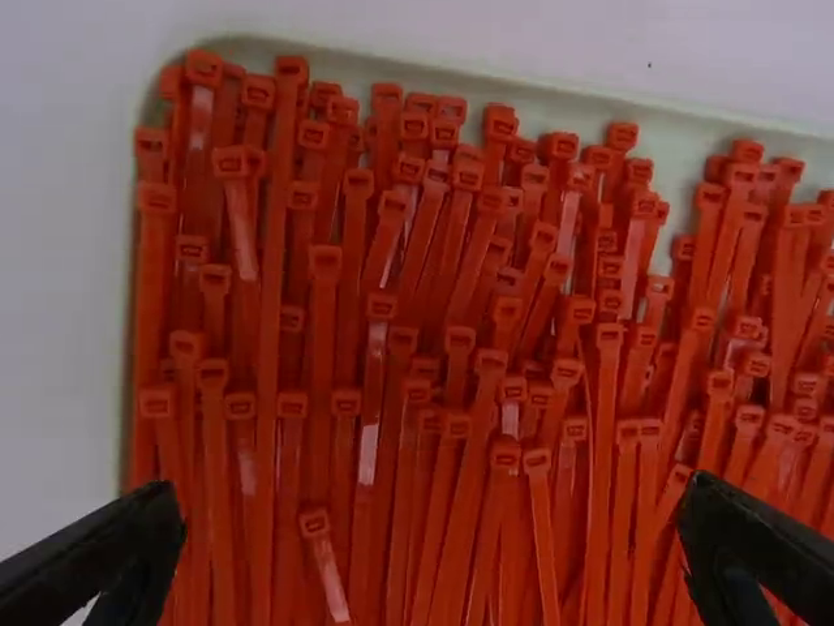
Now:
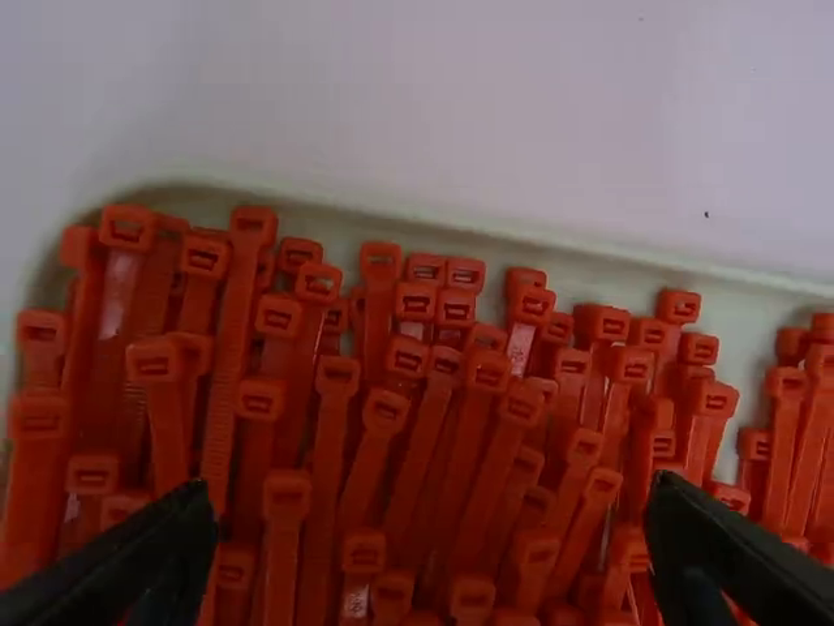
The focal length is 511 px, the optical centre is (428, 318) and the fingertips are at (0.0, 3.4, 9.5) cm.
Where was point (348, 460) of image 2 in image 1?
[368, 241]
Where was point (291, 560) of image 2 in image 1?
[330, 309]
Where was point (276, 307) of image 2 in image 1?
[312, 126]
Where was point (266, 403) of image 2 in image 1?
[307, 197]
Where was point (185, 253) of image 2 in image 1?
[245, 90]
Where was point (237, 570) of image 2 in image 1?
[295, 318]
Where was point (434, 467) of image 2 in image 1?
[431, 251]
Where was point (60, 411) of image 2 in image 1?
[170, 195]
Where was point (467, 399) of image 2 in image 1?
[454, 199]
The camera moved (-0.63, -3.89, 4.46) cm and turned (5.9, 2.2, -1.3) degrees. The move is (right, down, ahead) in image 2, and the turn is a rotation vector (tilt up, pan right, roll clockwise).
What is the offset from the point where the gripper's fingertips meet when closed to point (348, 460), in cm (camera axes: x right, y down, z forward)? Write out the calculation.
Same point in image 1: (368, 241)
Lens distortion: small
Without the rotation = (368, 241) rotated by (-5.9, -2.2, 1.3) degrees = (350, 292)
Shift in y = 292 − 460 = -168 px
Pixels from centre = 292 − 318 = -26 px
Depth = (focal length × move down − pixels from centre × move ahead) / shift = (511 × (-3.89) − (-26) × 4.46) / (-168) = (-1987.79 − (-115.96)) / (-168) = -1871.83 / (-168) = 11.1 cm
Right of the camera = (x − centre x) × depth / focal length = (348 − 428) × 11.1 / 511 = -1.7 cm
Down from the camera = (y − centre y) × depth / focal length = (460 − 318) × 11.1 / 511 = 3.1 cm
Offset = (right, down, depth) − fingertips = (-1.7, 3.1, 11.1) − (0.0, 3.4, 9.5) = (-1.7, -0.3, 1.6) cm
Between the fingers? no
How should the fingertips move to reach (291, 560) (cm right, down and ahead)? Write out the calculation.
Same point in image 1: (330, 309)
Lens distortion: small
Without the rotation = (330, 309) rotated by (-5.9, -2.2, 1.3) degrees = (309, 359)
Shift in y = 359 − 560 = -201 px
Pixels from centre = 359 − 318 = 41 px
Depth = (focal length × move down − pixels from centre × move ahead) / shift = (511 × (-3.89) − 41 × 4.46) / (-201) = (-1987.79 − 182.86) / (-201) = -2170.65 / (-201) = 10.8 cm
Right of the camera = (x − centre x) × depth / focal length = (291 − 428) × 10.8 / 511 = -2.9 cm
Down from the camera = (y − centre y) × depth / focal length = (560 − 318) × 10.8 / 511 = 5.1 cm
Offset = (right, down, depth) − fingertips = (-2.9, 5.1, 10.8) − (0.0, 3.4, 9.5) = (-2.9, 1.7, 1.3) cm
Between the fingers? no
